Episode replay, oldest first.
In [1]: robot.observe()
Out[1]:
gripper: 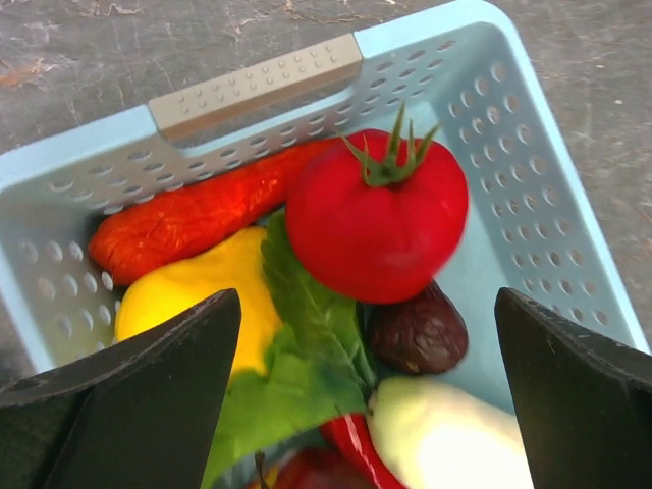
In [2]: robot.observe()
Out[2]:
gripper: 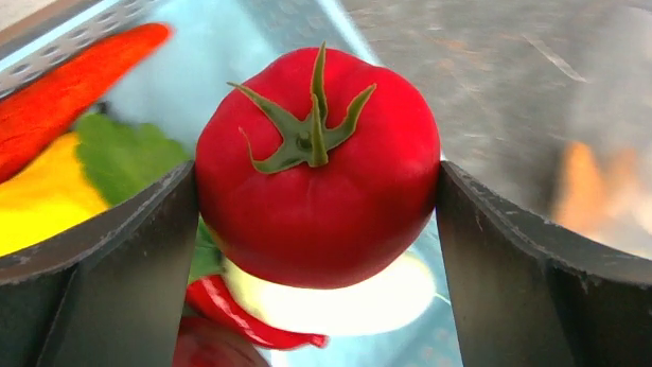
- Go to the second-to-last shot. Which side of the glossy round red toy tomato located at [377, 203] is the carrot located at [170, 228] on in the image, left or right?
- left
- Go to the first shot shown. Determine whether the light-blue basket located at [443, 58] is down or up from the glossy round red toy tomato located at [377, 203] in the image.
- up
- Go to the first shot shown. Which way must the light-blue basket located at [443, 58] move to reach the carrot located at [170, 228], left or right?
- left
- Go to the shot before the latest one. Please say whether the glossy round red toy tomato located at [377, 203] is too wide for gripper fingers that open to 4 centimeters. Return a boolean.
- true
